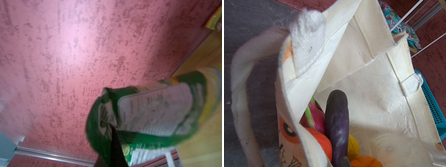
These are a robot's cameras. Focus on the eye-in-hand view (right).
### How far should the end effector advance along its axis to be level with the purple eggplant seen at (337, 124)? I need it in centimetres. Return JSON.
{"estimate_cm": 11.0}

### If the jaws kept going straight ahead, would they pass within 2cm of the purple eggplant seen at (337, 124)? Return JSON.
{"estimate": false}

